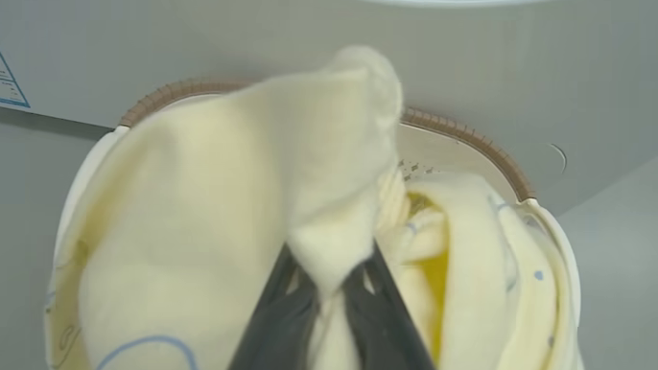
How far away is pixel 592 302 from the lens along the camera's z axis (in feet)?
1.67

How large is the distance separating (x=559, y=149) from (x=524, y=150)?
0.094 ft

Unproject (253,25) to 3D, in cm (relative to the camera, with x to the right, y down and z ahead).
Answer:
(-4.8, -10.2, 30.1)

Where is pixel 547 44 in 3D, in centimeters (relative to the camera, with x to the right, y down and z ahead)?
(13.8, -8.9, 29.5)

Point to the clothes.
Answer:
[217,219]

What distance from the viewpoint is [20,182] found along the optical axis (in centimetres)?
39.5

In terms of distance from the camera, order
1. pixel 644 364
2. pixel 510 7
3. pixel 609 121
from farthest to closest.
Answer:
1. pixel 644 364
2. pixel 609 121
3. pixel 510 7

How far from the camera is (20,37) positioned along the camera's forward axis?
325 mm

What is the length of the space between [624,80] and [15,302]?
1.544 feet

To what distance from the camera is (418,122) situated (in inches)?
13.50

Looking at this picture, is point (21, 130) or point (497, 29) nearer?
point (497, 29)

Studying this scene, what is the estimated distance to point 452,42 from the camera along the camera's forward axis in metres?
0.30

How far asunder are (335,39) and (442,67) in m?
0.07

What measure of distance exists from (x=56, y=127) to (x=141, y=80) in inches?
5.39

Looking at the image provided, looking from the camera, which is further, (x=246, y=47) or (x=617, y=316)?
(x=617, y=316)

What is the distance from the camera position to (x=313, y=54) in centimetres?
31.7

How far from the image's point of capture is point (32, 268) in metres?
0.36

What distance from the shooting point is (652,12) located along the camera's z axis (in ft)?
0.88
